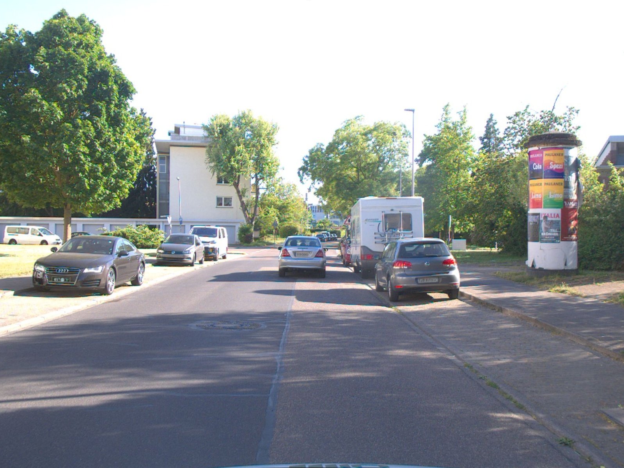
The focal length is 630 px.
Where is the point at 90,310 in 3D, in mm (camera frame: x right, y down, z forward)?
(-4673, 1534, 13234)

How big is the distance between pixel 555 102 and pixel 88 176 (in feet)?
105

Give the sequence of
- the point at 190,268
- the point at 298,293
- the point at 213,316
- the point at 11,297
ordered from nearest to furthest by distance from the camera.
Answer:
1. the point at 213,316
2. the point at 11,297
3. the point at 298,293
4. the point at 190,268

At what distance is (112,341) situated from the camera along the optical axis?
9.03 metres

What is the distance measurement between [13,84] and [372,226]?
60.6 ft

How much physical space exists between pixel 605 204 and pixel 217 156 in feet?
185

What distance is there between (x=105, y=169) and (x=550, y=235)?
21.0m

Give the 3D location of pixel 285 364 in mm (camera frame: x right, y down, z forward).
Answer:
(-323, 1494, 7593)

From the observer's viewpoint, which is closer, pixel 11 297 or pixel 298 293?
pixel 11 297

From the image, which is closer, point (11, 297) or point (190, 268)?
point (11, 297)

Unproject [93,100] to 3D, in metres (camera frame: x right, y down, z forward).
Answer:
(-10.74, -6.23, 30.74)

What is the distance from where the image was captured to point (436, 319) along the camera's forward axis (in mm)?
12302

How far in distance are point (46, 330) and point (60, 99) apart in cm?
2086

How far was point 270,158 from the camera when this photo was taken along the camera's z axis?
76.0m

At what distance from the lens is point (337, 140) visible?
70250mm

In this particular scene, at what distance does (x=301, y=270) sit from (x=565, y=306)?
1051cm

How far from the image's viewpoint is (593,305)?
501 inches

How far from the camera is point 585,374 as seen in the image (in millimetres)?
7342

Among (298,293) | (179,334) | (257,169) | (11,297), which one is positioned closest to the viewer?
(179,334)

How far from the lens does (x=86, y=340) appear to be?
9161 millimetres

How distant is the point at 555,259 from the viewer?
1882cm

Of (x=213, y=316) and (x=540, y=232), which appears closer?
(x=213, y=316)

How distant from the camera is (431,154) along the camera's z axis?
7467cm
